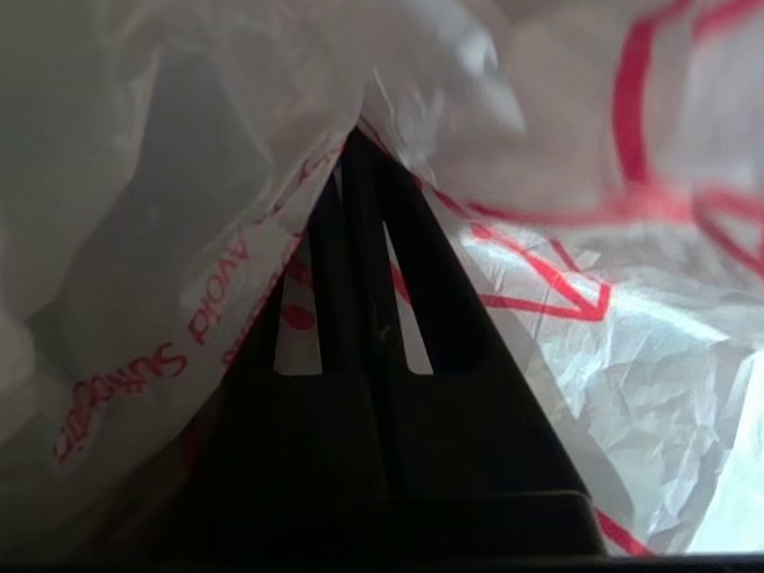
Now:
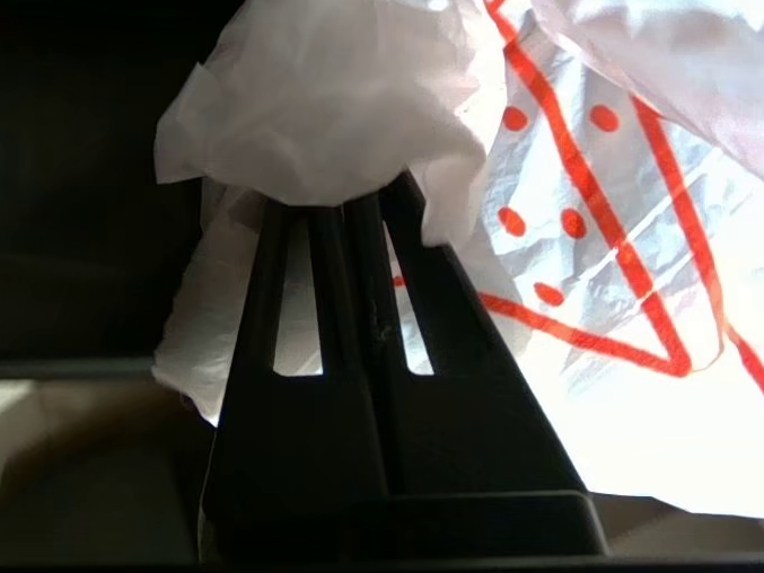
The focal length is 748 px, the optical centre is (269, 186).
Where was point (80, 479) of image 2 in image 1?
out of view
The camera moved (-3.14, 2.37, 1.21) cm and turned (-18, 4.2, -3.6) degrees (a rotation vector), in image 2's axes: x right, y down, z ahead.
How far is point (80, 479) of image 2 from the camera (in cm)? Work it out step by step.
Same point in image 1: out of view, so can't triangulate
Depth ≈ 59.3 cm
